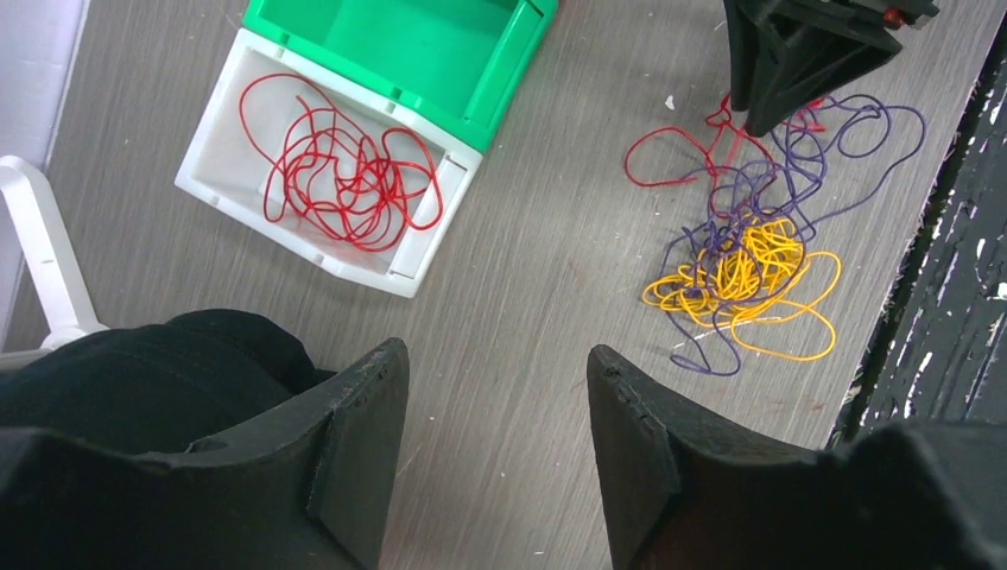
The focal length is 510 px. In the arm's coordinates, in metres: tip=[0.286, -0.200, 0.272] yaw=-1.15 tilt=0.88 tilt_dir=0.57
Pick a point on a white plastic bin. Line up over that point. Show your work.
White plastic bin: pixel (225, 171)
Going straight down, the gripper lands at: (557, 310)
Error right in the image ~ -0.247 m
Error up in the image ~ 0.105 m
Image right, in the arm's axes = (cos(yaw), sin(yaw)) = (cos(-1.15), sin(-1.15)) = (0.408, -0.913)
Image up, in the arm's axes = (-sin(yaw), cos(yaw)) = (0.913, 0.408)
Move = error right * image right + error up * image up = -0.247 * (0.408, -0.913) + 0.105 * (0.913, 0.408) = (-0.005, 0.268) m
Goal = tip + move = (0.286, -0.200) + (-0.005, 0.268) = (0.281, 0.068) m
Length of the move = sqrt((-0.005)**2 + 0.268**2) = 0.268 m
Lined up already (within 0.02 m)? 0.268 >= 0.02, so no
